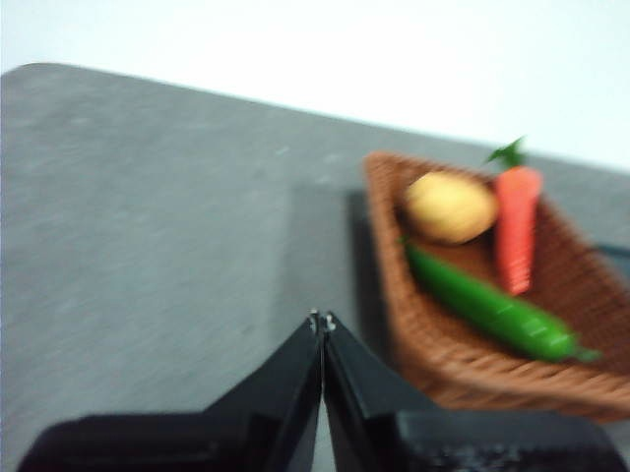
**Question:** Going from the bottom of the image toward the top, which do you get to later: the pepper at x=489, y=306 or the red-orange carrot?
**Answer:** the red-orange carrot

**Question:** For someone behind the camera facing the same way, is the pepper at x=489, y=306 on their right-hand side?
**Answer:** yes

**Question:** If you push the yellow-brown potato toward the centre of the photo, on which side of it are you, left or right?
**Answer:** right

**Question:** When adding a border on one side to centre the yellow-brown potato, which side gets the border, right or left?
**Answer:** right

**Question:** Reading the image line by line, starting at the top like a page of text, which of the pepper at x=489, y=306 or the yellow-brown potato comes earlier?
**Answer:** the yellow-brown potato

